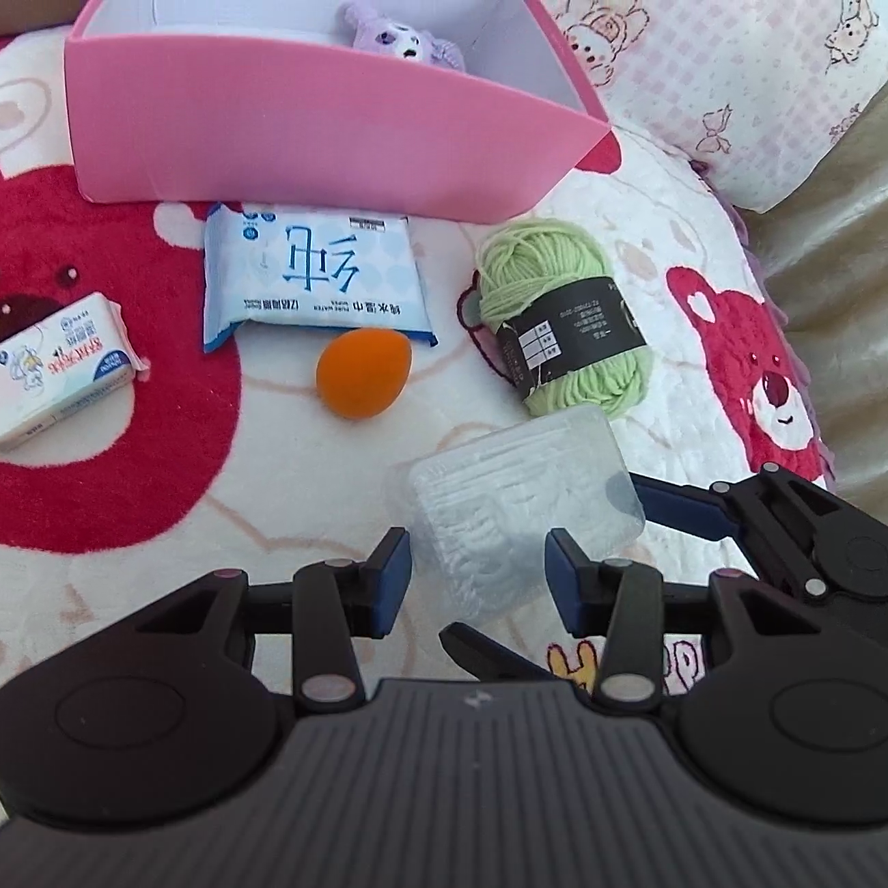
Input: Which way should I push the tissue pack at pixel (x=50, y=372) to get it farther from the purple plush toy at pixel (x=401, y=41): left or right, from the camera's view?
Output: left
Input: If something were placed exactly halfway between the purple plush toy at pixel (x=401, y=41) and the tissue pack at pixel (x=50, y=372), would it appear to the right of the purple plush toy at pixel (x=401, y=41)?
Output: no
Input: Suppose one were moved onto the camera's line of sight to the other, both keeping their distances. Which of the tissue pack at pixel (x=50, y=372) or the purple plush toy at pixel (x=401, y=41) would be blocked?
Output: the purple plush toy
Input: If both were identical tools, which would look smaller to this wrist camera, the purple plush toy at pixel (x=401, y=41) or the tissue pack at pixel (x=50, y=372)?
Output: the purple plush toy
